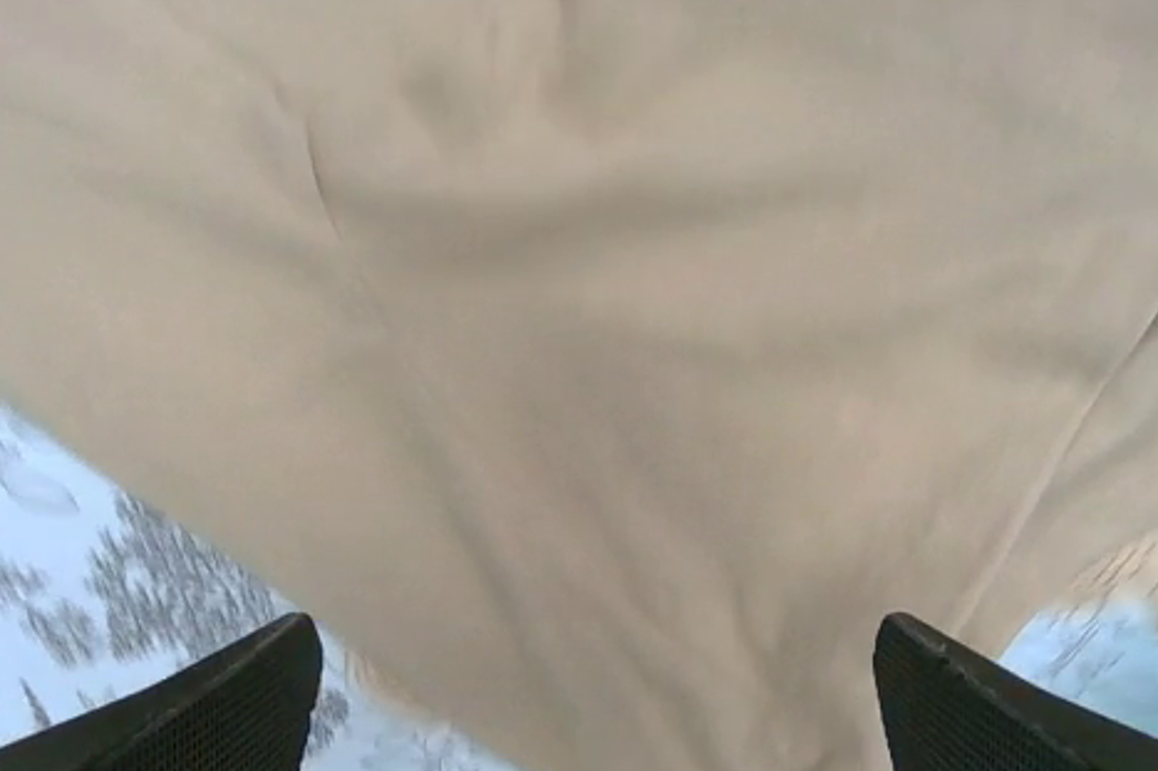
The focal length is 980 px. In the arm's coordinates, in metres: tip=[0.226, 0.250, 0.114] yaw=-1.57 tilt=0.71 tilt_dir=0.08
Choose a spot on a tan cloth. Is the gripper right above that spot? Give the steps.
Tan cloth: at (628, 301)
Spot straight below the gripper: (627, 519)
Offset right in the image ≈ -0.001 m
Offset up in the image ≈ 0.055 m
Image right, in the arm's axes = (cos(yaw), sin(yaw)) = (cos(-1.57), sin(-1.57)) = (0.001, -1.000)
Image up, in the arm's axes = (-sin(yaw), cos(yaw)) = (1.000, 0.001)
Move = offset right × image right + offset up × image up = -0.001 × (0.001, -1.000) + 0.055 × (1.000, 0.001) = (0.055, 0.001) m
New position = tip + move = (0.226, 0.250) + (0.055, 0.001) = (0.281, 0.251) m
Length of the move = √(0.055² + 0.001²) = 0.055 m
Lined up (within 0.02 m)? 0.055 ≥ 0.02, so no
